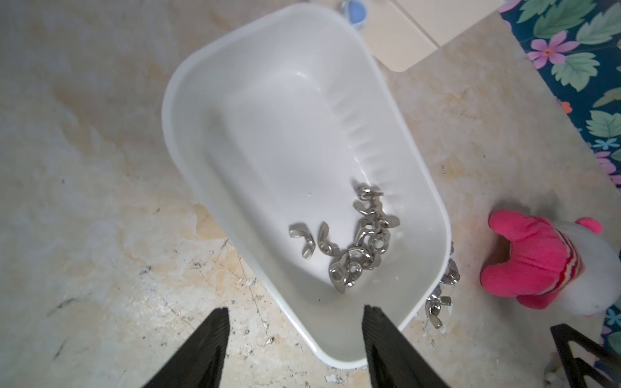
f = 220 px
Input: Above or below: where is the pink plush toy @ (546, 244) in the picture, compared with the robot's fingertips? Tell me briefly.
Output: The pink plush toy @ (546, 244) appears above the robot's fingertips in the picture.
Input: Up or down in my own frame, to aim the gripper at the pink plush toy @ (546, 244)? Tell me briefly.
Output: Shift down.
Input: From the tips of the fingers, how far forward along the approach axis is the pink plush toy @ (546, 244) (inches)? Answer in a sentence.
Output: Ignoring sideways offset, the pink plush toy @ (546, 244) is ahead of the fingertips along the approach axis by 6 inches.
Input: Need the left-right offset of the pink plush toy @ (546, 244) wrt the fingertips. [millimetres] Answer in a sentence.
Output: In the left-right direction, the pink plush toy @ (546, 244) is displaced from the claw by 294 millimetres right.
